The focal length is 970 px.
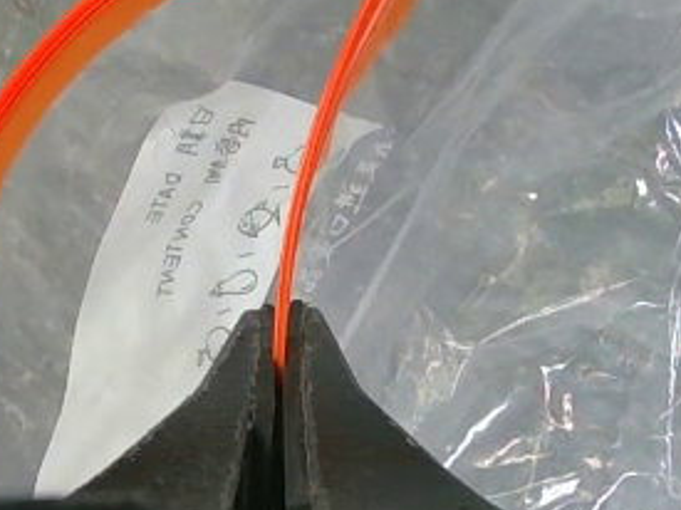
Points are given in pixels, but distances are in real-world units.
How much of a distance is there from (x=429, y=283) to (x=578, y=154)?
0.233ft

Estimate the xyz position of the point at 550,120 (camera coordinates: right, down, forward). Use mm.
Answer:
(62, -40, 289)

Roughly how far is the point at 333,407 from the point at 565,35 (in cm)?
19.8

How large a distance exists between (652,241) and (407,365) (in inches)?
4.03

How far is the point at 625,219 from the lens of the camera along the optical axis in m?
0.290

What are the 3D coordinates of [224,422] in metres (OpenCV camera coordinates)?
(-0.012, 0.017, 0.101)

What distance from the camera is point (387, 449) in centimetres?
9.6

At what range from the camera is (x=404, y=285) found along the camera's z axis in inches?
13.35

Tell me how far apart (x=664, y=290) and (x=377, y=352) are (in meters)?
0.107

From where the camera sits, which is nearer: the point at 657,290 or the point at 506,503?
the point at 657,290

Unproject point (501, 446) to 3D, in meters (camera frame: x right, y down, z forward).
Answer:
(0.056, 0.067, 0.346)

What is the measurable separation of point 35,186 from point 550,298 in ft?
0.735

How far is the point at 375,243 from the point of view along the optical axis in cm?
34.0

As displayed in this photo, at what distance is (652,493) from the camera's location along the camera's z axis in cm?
32.5

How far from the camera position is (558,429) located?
332mm

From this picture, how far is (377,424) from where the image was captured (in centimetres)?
10.3

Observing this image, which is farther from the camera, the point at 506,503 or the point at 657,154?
the point at 506,503

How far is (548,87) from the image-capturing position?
0.286 meters

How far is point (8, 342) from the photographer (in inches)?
18.32

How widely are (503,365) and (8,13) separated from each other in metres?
0.233
